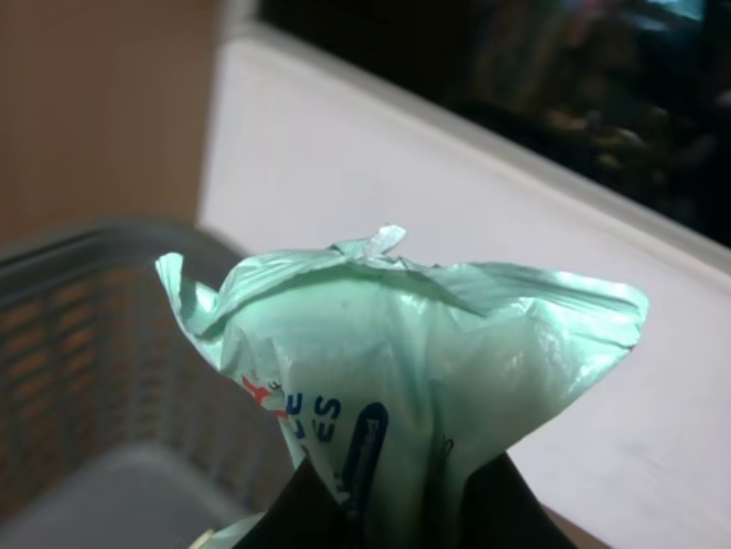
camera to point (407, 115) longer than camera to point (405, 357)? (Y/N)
Y

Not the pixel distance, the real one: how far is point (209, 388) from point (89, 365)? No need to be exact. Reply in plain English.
About 97 mm apart.

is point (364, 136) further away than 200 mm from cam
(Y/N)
Y

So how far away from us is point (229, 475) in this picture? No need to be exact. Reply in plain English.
467 mm from the camera.

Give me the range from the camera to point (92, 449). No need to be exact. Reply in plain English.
Maybe 468 mm.

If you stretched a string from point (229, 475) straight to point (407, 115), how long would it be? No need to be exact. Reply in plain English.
About 395 mm, straight-line.

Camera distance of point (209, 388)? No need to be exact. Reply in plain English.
It's 438 mm away.

